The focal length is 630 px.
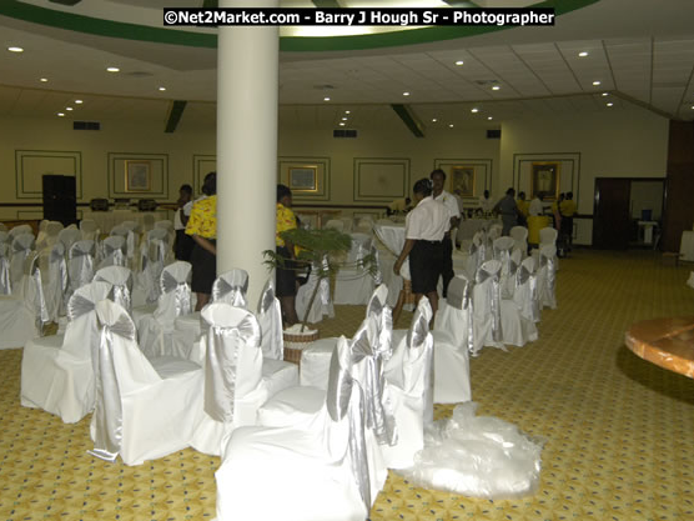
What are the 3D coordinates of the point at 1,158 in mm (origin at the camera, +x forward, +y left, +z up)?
(19125, 10536, 3125)

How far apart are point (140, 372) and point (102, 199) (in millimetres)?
16295

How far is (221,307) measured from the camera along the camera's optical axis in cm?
341

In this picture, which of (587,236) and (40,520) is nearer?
(40,520)

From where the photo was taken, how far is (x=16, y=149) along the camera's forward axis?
19282 mm

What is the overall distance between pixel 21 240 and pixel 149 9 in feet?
11.9

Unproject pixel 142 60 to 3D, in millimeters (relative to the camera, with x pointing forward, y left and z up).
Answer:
(10264, 3341, 3270)

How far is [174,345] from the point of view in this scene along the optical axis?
5117 mm

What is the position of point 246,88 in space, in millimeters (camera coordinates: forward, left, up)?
(5447, 873, 1496)

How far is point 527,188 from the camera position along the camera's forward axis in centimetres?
1814

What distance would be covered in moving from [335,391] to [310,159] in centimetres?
1940

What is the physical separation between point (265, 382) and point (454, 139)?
18164 millimetres

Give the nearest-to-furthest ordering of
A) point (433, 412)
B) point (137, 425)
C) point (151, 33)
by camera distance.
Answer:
1. point (137, 425)
2. point (433, 412)
3. point (151, 33)

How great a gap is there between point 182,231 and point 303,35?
3.43 meters

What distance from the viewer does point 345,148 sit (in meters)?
21.5

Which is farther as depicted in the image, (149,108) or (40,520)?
(149,108)

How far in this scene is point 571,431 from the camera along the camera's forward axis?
4262 millimetres

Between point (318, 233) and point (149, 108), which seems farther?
point (149, 108)

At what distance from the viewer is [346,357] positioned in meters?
2.71

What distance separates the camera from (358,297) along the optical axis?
880cm

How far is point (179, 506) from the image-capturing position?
3.13 m

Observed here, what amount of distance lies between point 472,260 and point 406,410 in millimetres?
4871

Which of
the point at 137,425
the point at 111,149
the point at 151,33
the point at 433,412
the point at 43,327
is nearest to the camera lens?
the point at 137,425
